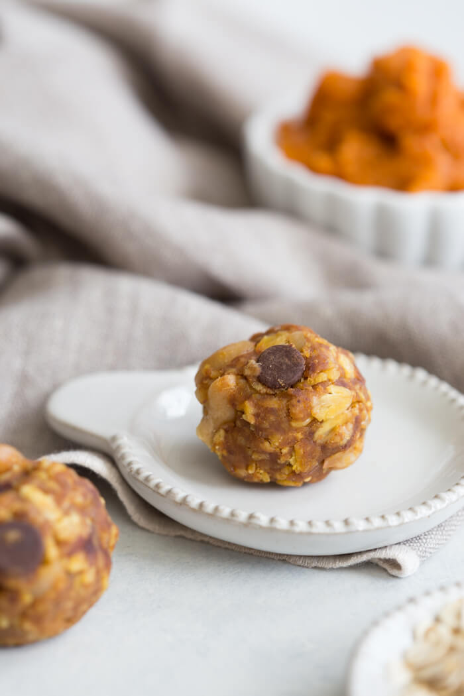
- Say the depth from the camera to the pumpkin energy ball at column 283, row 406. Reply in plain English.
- The camera is separated from the pumpkin energy ball at column 283, row 406 by 25.3 centimetres.
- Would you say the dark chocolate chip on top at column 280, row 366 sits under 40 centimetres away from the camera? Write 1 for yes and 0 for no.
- 1
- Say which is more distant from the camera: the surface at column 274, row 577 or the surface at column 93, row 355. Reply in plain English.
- For the surface at column 274, row 577 versus the surface at column 93, row 355, the deeper object is the surface at column 93, row 355.
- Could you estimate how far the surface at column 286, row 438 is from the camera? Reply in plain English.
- The range from the camera to the surface at column 286, row 438 is 25.3 centimetres.
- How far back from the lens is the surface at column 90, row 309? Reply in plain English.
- The distance between the lens and the surface at column 90, row 309 is 32.7 centimetres.
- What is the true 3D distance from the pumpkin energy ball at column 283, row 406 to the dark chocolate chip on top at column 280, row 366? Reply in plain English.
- Taking depth into account, the pumpkin energy ball at column 283, row 406 and the dark chocolate chip on top at column 280, row 366 are 0.8 centimetres apart.
